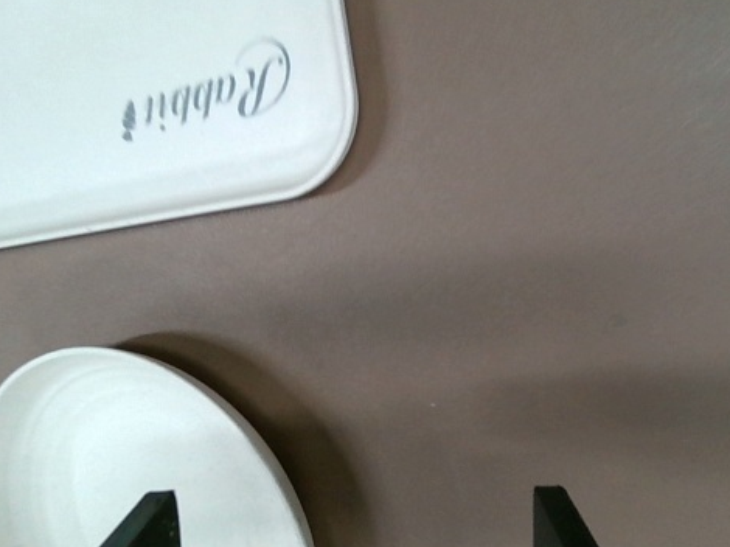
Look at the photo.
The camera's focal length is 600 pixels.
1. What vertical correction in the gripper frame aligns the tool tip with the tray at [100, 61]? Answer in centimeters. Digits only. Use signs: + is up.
14.1
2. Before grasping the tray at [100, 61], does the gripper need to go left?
Yes.
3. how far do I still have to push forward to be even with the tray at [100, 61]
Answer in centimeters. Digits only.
10.6
